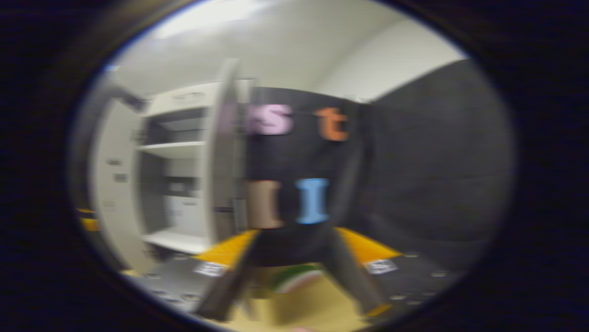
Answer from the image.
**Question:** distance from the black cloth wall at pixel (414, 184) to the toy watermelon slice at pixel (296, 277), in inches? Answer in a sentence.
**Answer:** The straight-line distance between the black cloth wall at pixel (414, 184) and the toy watermelon slice at pixel (296, 277) is 35.0 inches.

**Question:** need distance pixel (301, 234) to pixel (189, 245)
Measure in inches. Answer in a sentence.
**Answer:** A string stretched from pixel (301, 234) to pixel (189, 245) would measure 25.9 inches.

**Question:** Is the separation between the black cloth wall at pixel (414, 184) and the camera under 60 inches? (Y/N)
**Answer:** Y.

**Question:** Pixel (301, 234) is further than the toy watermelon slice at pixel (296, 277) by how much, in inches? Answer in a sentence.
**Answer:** Measured from the camera, pixel (301, 234) sits behind the toy watermelon slice at pixel (296, 277) by 11.4 inches.

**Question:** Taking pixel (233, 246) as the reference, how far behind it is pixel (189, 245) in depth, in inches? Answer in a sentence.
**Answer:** The distance from the camera to pixel (189, 245) exceeds that to pixel (233, 246) by 13.7 inches.

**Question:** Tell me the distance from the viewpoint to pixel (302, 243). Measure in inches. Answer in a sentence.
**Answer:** The z-distance from the camera to pixel (302, 243) is 33.6 inches.

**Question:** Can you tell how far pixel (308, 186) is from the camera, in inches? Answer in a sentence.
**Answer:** The camera depth at pixel (308, 186) is 34.9 inches.

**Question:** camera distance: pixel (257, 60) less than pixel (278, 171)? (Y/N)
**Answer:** N.

